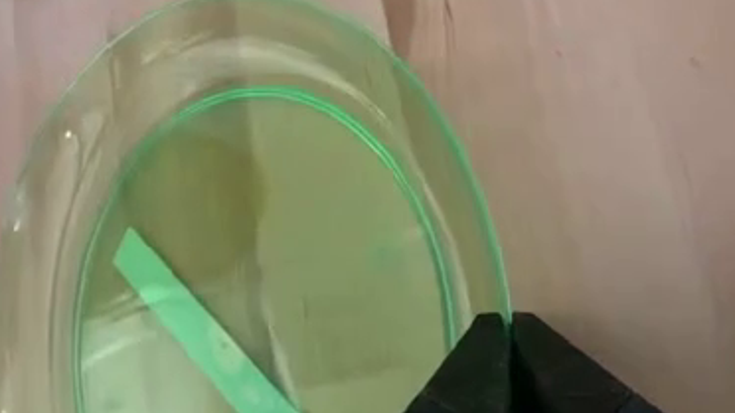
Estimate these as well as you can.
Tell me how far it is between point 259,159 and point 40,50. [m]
0.105 meters
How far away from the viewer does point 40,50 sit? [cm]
21.5 centimeters
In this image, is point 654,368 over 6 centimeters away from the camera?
yes
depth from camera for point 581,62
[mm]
109 millimeters
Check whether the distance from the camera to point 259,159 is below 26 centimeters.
yes
